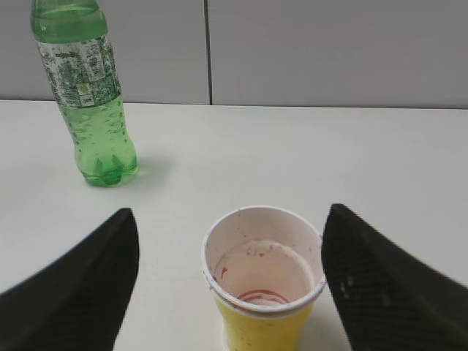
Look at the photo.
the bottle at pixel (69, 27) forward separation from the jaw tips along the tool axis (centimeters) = 20
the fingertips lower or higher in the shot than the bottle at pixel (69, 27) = lower
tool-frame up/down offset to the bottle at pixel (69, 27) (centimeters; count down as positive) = -5
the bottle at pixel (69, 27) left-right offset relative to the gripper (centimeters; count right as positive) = -12
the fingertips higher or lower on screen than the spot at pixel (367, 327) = higher
